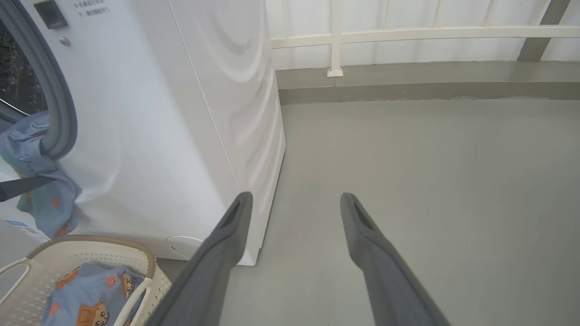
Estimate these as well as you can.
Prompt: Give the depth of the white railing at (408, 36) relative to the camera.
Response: 35.2 in

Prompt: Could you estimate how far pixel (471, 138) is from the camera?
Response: 27.9 in

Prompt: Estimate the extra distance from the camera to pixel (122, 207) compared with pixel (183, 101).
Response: 5.2 in

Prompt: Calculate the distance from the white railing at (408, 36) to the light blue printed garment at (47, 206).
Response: 47.6 in

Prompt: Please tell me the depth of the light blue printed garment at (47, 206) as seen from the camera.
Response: 12.9 in

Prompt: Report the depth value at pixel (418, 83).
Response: 35.1 in

